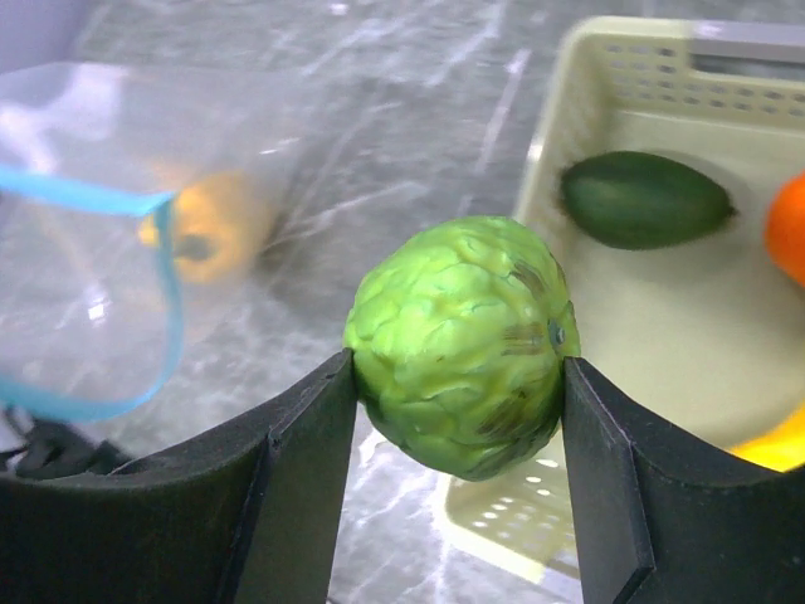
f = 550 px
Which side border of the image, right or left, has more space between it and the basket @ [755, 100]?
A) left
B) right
A
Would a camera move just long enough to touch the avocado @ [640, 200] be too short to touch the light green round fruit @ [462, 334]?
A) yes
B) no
B
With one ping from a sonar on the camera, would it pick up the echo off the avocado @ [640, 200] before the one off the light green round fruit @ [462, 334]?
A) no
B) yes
A
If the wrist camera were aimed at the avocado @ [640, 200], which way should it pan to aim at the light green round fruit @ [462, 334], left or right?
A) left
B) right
A
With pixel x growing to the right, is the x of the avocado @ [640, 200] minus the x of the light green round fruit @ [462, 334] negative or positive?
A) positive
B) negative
A
